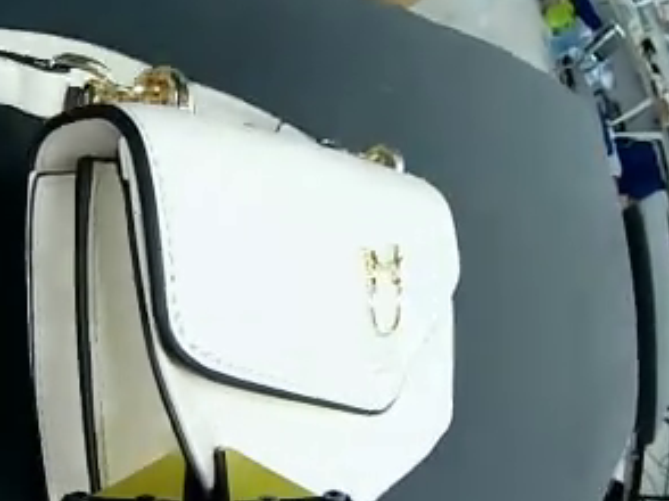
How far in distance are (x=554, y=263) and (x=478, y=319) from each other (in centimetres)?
20.7

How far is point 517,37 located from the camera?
3.061 m

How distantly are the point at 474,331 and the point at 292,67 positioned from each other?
23.4 cm

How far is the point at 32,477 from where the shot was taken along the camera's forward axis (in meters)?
0.142

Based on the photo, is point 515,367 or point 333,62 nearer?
point 333,62

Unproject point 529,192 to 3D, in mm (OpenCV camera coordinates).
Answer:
(215, -63, 493)

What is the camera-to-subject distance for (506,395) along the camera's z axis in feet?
1.300

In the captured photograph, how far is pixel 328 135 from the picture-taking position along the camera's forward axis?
0.284 m

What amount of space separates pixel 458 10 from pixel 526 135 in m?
2.282

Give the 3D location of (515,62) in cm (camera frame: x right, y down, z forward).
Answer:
(24.8, -24.0, 56.7)

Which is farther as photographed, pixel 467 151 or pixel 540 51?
pixel 540 51

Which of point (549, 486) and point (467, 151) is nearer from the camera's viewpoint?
point (467, 151)

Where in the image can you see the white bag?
(265,274)

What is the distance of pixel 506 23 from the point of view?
9.681ft

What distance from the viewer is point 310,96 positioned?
281 millimetres

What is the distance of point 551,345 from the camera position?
19.15 inches

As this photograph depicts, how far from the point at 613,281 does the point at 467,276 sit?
0.541 metres

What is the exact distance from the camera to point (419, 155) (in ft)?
1.148
